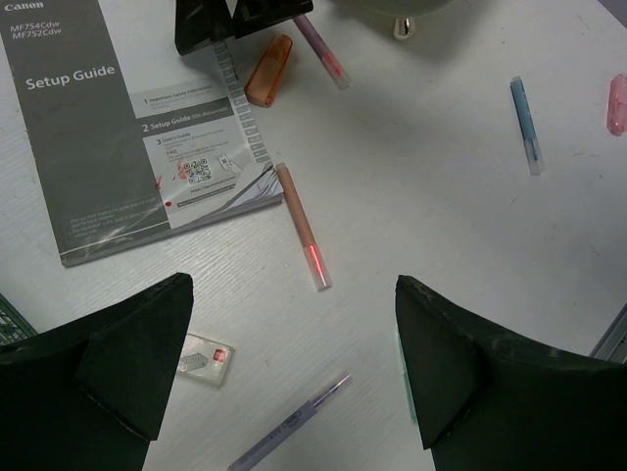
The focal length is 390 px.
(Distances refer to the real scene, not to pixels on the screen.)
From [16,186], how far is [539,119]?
53.2 centimetres

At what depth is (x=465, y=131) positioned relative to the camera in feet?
1.364

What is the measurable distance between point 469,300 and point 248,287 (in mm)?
207

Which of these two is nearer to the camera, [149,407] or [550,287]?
[149,407]

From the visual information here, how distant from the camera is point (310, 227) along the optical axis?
34.8 centimetres

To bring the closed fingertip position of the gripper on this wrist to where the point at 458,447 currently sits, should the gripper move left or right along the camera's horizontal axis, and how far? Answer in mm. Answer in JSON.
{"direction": "right", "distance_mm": 40}

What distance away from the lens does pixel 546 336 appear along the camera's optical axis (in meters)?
0.368

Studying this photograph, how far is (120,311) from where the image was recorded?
102mm

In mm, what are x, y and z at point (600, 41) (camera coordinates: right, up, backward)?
(388, 261, -503)

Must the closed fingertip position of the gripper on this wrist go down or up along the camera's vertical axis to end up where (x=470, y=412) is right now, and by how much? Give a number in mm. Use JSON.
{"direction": "down", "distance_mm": 20}

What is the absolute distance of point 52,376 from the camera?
0.227 feet

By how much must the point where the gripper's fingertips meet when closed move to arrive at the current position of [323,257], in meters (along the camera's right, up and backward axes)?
(0.021, 0.001, -0.194)

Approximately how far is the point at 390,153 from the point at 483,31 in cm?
22.4

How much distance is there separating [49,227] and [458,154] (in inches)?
15.25

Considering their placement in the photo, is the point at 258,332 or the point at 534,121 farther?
the point at 534,121

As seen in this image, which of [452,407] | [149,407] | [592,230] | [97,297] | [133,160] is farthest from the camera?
[592,230]

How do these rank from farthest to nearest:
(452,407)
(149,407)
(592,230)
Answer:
(592,230) → (149,407) → (452,407)

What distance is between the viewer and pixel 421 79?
0.423 meters

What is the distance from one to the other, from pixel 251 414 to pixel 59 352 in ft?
0.823

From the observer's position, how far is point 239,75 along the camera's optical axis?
0.373 meters

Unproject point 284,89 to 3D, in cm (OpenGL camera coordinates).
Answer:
(-2.1, 14.9, -38.3)

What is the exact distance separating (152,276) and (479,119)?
374 mm

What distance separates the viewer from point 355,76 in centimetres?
40.6

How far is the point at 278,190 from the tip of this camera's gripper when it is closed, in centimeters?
18.9

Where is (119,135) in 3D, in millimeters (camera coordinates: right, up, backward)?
(-159, 88, -324)

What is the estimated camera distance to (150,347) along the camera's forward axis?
0.110 meters

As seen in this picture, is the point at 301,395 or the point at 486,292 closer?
the point at 301,395
